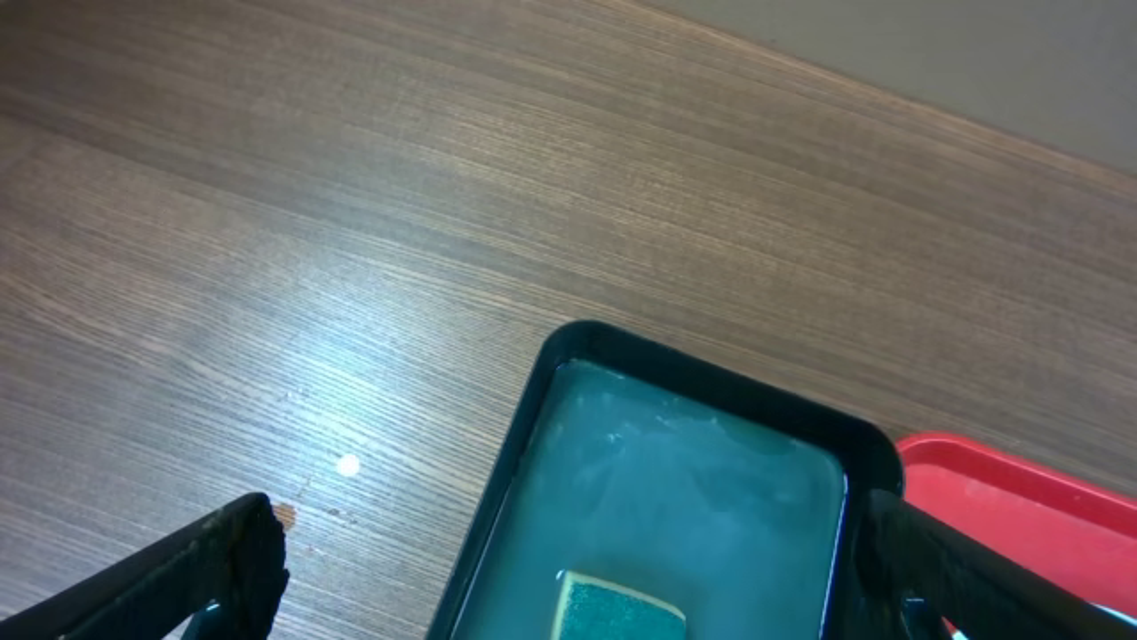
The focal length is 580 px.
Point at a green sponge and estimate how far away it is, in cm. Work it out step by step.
Pixel: (606, 612)
Edges: (558, 605), (670, 605)
Size in pixels = 670 - 558 = 112 px
Physical size ≈ 5.0 cm
Distance = focal length × physical size / size in pixels = 580 × 5.0 / 112 = 25.9 cm
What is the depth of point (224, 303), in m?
0.321
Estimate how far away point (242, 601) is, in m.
0.085
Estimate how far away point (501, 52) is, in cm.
40.8
